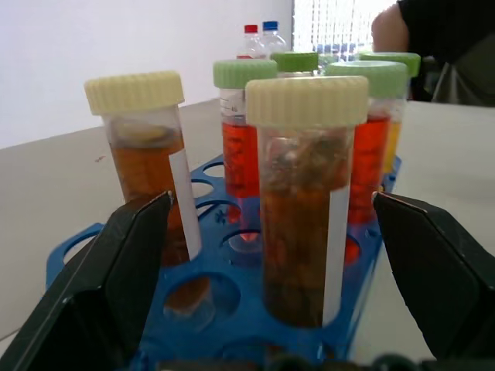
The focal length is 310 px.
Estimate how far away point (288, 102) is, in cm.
8.1
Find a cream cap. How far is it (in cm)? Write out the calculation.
Location: (302, 102)
Edges: (246, 104), (368, 101)
Size in pixels = √((368 − 246)² + (104 − 101)²) = 122 px
Real size ≈ 3.4 cm
Depth = focal length × real size ÷ size in pixels = 310 × 3.4 ÷ 122 = 8.6 cm
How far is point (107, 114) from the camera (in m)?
0.11
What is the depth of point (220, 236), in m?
0.15
